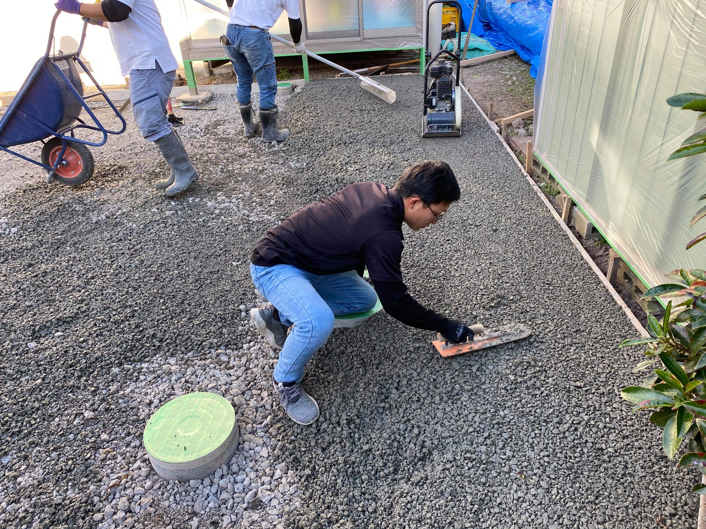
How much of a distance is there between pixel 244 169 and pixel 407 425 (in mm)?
3209

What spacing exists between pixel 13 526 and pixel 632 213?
3.26 metres

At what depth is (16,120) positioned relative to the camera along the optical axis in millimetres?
3811

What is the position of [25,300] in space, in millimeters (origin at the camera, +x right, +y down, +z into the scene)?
(-2007, 220, 2955)

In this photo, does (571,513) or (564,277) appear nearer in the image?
(571,513)

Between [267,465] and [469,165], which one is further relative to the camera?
[469,165]

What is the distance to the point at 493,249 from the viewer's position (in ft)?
10.6

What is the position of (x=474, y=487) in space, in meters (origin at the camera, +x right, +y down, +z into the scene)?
(0.47, 0.85, 1.84)

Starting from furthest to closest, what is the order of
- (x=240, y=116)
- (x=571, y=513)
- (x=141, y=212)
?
(x=240, y=116)
(x=141, y=212)
(x=571, y=513)

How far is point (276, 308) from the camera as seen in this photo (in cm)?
217

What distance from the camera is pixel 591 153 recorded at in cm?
323

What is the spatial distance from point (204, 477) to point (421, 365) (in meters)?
1.08

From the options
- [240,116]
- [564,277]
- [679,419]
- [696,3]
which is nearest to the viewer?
[679,419]

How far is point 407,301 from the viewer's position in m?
1.98

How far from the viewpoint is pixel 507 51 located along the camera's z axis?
7996 mm

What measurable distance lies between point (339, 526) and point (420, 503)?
0.31 meters

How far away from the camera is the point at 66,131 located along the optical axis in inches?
167

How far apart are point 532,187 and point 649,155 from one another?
1386 mm

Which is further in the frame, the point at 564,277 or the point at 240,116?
the point at 240,116

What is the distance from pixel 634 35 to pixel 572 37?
93 centimetres

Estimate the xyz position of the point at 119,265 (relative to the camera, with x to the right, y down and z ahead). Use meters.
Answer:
(-1.57, 0.01, 3.25)

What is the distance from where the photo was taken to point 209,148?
5059 mm

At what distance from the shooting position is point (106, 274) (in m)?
3.17
